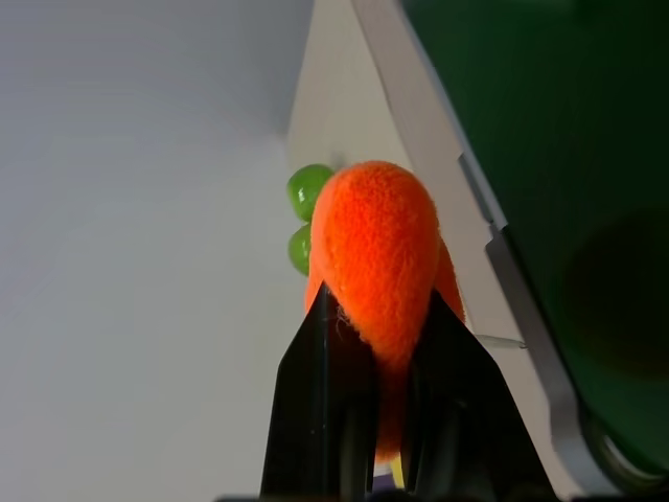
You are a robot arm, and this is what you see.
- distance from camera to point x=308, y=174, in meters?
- Point x=308, y=174 sits about 0.489 meters away.
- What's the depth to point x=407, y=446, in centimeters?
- The camera is 6.8 centimeters from point x=407, y=446.
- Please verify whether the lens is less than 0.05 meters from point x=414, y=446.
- no
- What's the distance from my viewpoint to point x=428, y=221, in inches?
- I'd estimate 2.7 inches.
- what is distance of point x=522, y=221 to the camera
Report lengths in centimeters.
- Estimated at 15.3 centimeters.
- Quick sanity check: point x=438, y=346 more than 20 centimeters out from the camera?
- no
